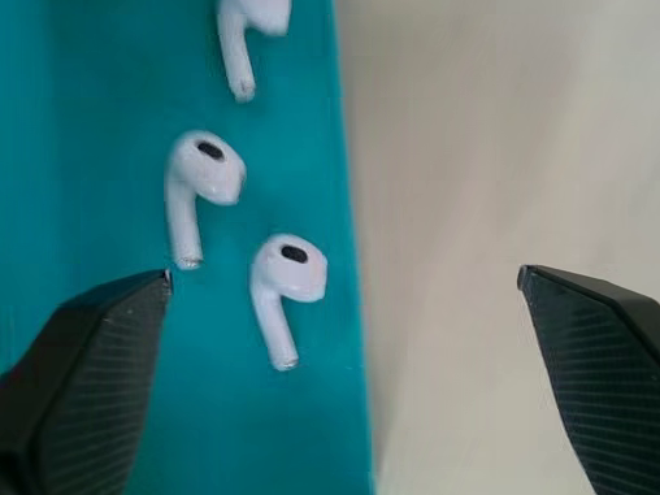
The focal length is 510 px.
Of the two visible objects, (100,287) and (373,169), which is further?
(373,169)

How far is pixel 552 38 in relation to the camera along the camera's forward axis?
0.17 metres

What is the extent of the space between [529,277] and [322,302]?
6.3 centimetres

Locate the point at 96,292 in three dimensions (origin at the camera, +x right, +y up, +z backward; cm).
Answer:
(-3.6, -0.7, -8.0)

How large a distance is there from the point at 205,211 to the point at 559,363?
9.7 cm

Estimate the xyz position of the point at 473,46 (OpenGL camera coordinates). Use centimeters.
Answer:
(4.6, 6.4, -16.2)

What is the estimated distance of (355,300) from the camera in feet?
0.49

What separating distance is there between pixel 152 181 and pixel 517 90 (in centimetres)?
11.6

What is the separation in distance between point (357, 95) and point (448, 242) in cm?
5.3

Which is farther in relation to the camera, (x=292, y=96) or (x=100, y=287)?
(x=292, y=96)

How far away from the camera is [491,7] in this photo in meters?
0.16

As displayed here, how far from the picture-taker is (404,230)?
0.517 feet

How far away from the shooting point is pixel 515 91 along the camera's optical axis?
16.3 cm

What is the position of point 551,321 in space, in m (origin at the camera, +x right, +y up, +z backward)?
(0.040, -0.013, -0.093)

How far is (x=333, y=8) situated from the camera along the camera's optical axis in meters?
0.16

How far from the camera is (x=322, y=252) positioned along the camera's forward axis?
14.8 centimetres

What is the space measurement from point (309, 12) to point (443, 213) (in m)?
0.07

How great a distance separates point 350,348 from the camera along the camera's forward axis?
0.483 feet

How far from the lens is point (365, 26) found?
15.9cm

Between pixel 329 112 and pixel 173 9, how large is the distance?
55 millimetres
